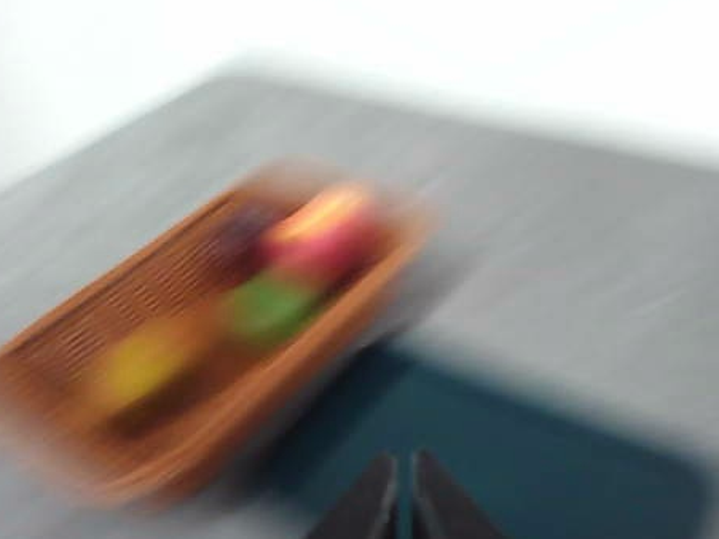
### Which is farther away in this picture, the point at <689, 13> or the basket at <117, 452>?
point at <689, 13>

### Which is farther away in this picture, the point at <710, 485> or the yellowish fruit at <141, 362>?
yellowish fruit at <141, 362>

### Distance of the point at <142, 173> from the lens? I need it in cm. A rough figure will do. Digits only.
84

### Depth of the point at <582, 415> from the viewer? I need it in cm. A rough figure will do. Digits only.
47

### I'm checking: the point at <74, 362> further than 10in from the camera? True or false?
True.

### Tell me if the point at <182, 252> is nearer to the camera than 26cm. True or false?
False.

